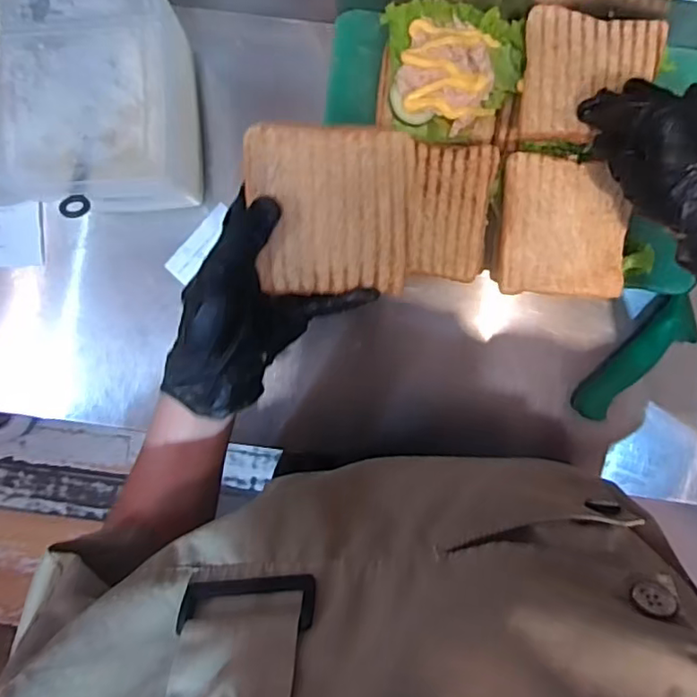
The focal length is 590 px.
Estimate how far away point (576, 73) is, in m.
0.43
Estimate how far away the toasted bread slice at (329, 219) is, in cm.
36.7
